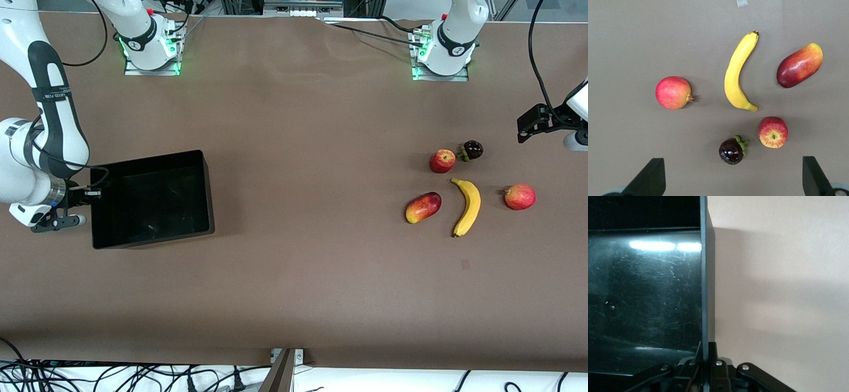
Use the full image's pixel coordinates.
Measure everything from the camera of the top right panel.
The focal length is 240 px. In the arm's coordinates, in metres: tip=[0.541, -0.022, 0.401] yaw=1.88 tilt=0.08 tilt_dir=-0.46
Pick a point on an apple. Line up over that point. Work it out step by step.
Apple: at (773, 132)
Spot straight below the gripper: (754, 75)
Gap right in the image ≈ 0.041 m
Gap up in the image ≈ -0.118 m
Image right, in the arm's axes = (cos(yaw), sin(yaw)) = (cos(1.88), sin(1.88)) = (-0.304, 0.953)
Image up, in the arm's axes = (-sin(yaw), cos(yaw)) = (-0.953, -0.304)
Move = gap right × image right + gap up × image up = 0.041 × (-0.304, 0.953) + (-0.118) × (-0.953, -0.304) = (0.100, 0.075) m
Target = tip + move = (0.541, -0.022) + (0.100, 0.075) = (0.641, 0.053) m
Distance to move = √(0.100² + 0.075²) = 0.125 m
Lined up before moving (within 0.02 m)? 0.125 ≥ 0.02, so no
